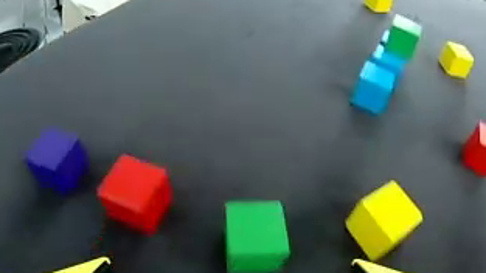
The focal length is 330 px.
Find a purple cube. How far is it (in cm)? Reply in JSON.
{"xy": [56, 157], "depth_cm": 18.8}
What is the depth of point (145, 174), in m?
0.183
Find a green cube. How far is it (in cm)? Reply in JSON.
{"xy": [256, 245], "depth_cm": 15.7}
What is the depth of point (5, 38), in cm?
81.6
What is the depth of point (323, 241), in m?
0.191
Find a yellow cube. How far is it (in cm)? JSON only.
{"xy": [385, 216], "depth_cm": 16.9}
